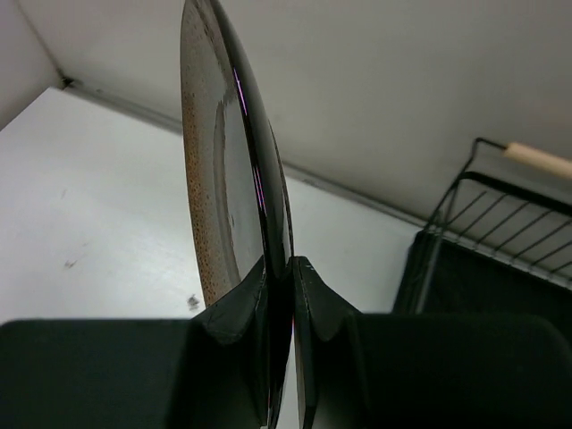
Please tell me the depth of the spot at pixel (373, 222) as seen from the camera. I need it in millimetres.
The depth is 578 mm.

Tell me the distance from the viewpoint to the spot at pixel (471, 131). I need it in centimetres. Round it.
Its depth is about 42 cm.

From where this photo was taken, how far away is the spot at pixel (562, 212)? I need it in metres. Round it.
0.39 m, roughly.

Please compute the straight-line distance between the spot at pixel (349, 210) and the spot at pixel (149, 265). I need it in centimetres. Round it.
Roughly 33 cm.

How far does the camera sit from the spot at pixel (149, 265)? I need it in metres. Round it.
That's 0.53 m.

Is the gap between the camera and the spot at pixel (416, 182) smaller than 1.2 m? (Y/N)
Y

